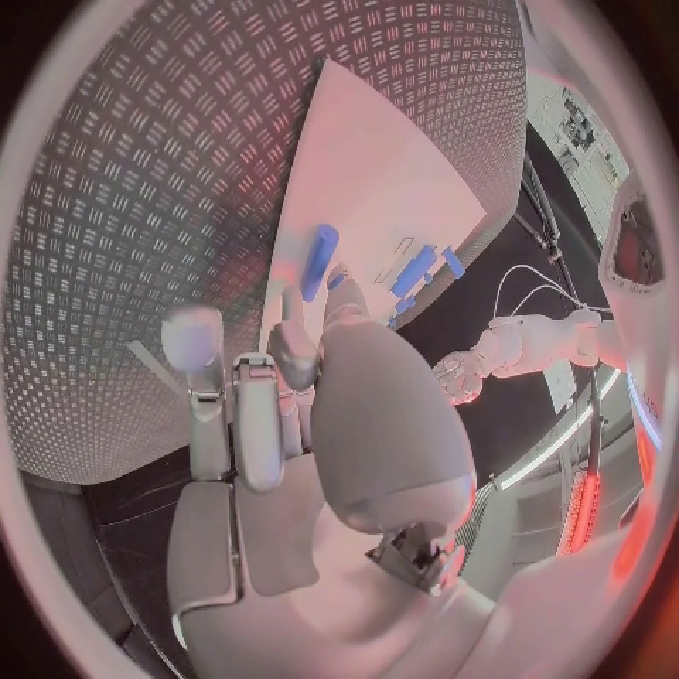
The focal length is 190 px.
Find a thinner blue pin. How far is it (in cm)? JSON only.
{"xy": [326, 239], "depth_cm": 10.4}
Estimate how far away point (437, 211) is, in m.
0.170
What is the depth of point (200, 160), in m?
0.050
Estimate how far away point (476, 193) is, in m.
0.184
